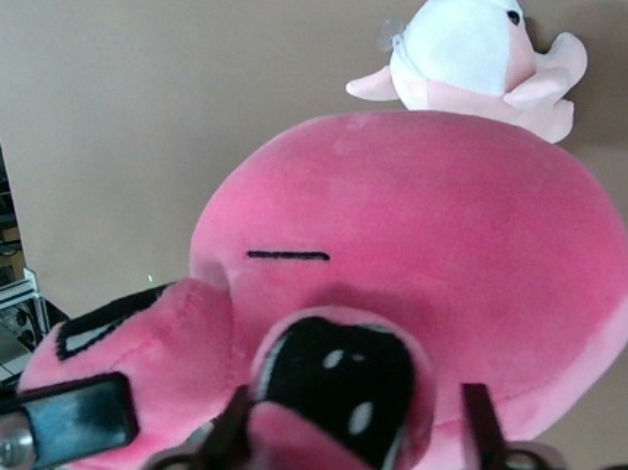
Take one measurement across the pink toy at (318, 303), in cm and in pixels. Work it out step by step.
Actual size ≈ 11.5 cm
Edge pixels: (218, 190), (460, 464)
Size in pixels = √((460 - 218)² + (464 - 190)²) = 366 px
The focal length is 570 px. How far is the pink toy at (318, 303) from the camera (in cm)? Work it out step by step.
Distance from the camera = focal length · actual size / size in pixels = 570 · 11.5 / 366 = 17.9 cm
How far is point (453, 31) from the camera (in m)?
0.377
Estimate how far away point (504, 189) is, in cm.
17.5
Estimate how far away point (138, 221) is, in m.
1.029
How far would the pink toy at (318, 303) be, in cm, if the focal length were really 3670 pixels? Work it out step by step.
Distance from the camera = focal length · actual size / size in pixels = 3670 · 11.5 / 366 = 115.3 cm
